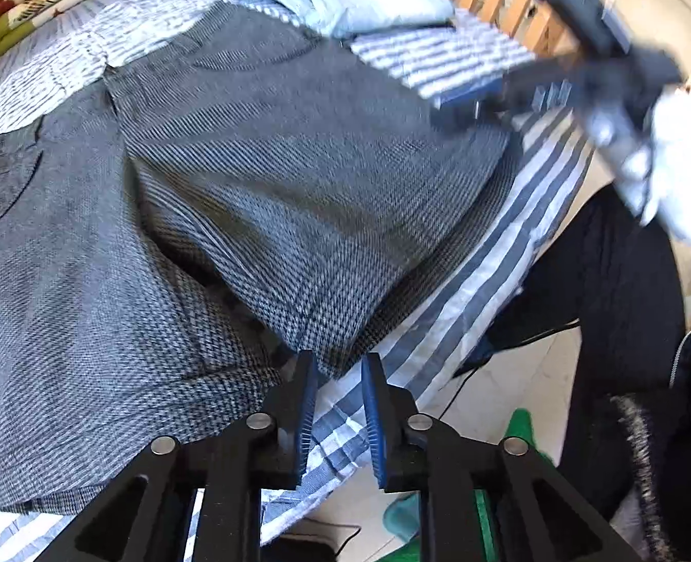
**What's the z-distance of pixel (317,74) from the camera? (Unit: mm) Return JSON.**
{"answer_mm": 212}

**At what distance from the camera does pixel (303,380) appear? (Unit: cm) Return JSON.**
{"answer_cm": 9.5}

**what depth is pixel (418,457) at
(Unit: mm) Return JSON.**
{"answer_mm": 66}

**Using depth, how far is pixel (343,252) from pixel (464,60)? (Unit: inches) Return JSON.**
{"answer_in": 12.7}

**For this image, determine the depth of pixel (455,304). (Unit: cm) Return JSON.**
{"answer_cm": 16.6}

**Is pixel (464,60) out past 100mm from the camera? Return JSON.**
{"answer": true}

